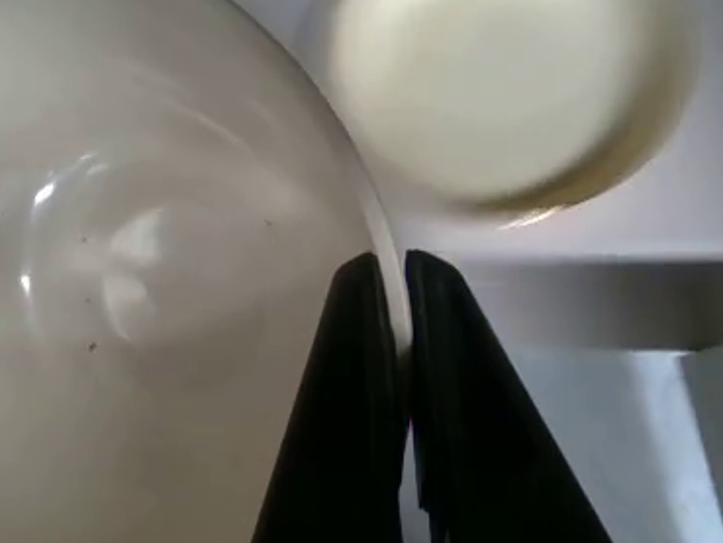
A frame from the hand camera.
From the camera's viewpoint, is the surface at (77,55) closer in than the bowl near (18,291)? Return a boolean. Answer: true
